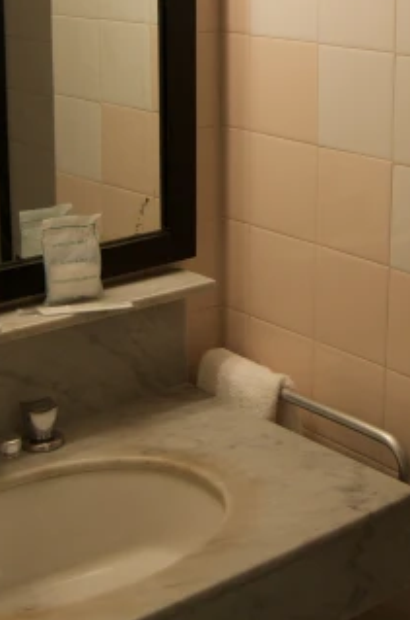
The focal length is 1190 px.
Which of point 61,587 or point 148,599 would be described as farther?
point 61,587

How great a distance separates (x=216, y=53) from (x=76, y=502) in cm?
74

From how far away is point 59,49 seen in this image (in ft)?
6.18

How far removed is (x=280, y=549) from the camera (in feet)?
4.86

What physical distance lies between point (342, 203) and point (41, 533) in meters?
0.64

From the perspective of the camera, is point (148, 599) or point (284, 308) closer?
point (148, 599)

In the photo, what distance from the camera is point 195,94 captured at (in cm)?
189

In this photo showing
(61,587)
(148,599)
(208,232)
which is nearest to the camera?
(148,599)

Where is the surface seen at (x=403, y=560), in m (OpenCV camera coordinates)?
(0.27, 0.34, 1.64)

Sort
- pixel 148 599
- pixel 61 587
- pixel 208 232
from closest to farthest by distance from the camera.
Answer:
pixel 148 599
pixel 61 587
pixel 208 232

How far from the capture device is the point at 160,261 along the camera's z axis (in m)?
1.91

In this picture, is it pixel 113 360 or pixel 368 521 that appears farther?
pixel 113 360

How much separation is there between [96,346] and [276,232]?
1.11ft

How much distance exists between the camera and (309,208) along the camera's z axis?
6.02 ft

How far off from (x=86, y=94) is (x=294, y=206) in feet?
1.25

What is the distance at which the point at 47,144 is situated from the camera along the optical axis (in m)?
1.89

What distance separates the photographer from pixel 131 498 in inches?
68.0

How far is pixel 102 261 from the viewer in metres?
1.83

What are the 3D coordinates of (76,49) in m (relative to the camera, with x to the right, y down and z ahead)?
(-0.21, -0.42, 1.89)

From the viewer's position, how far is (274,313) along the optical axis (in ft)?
6.42

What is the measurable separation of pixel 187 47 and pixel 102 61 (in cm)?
14

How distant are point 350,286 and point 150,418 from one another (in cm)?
37

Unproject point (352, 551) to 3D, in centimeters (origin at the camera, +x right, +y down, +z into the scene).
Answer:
(19, 31, 157)
